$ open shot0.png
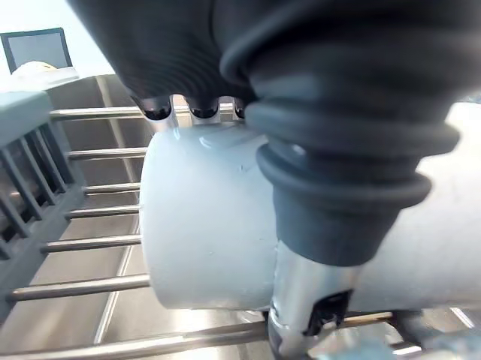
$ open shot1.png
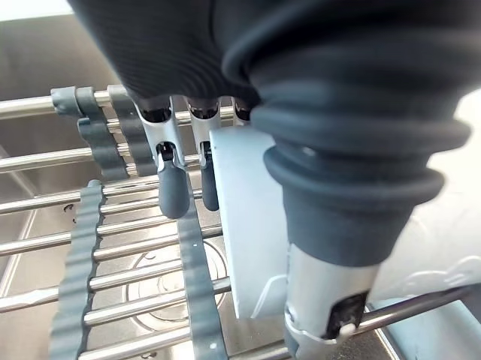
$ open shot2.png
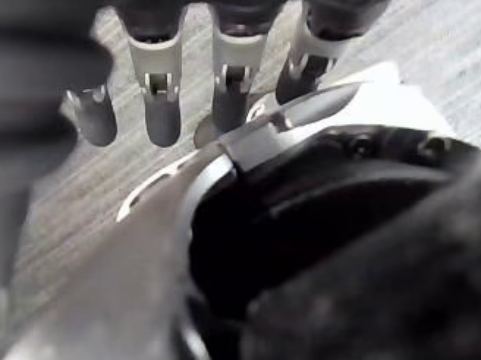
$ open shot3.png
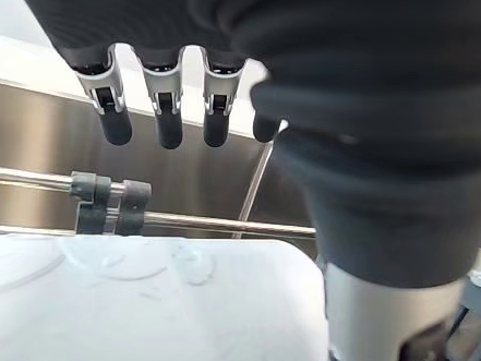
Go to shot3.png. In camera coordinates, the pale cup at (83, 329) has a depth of 11.0 cm.
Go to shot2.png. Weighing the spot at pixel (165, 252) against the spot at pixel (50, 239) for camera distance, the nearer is the spot at pixel (165, 252).
